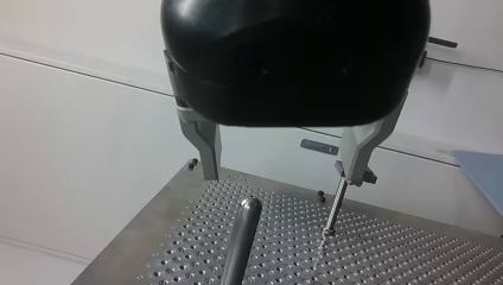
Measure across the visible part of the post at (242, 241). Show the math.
Real size ≈ 1.1 cm
Edge pixels: (230, 238), (252, 244)
Size in the image = √((252 − 230)² + (244 − 238)²) = 23 px
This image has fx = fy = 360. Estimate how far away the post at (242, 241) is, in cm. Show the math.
Depth = focal length × real size / size in the image = 360 × 1.1 / 23 = 17.2 cm
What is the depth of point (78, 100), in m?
1.148
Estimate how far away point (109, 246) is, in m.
0.373
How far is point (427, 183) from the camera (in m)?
1.121
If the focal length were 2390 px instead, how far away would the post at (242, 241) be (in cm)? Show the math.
Depth = focal length × real size / size in the image = 2390 × 1.1 / 23 = 114.3 cm
